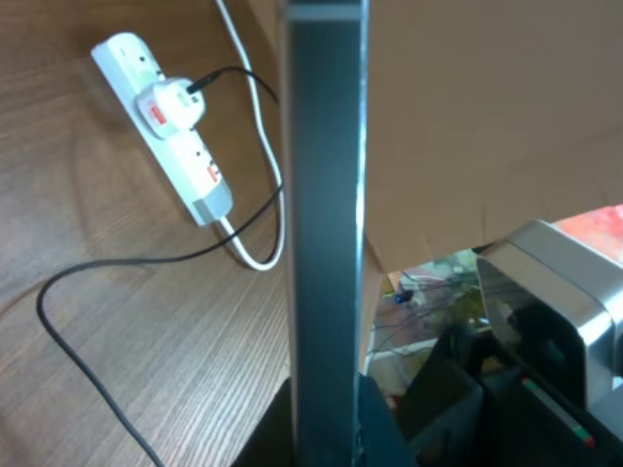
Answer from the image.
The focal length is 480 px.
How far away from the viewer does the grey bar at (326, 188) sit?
4.3 cm, roughly.
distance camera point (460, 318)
Roughly 241.5 cm.
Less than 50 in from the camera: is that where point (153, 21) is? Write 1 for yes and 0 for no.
1
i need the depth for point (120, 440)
Point (120, 440) sits about 36.5 cm away.
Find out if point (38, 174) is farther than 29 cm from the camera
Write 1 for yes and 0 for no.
1
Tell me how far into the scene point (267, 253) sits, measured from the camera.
Depth: 61.9 cm.
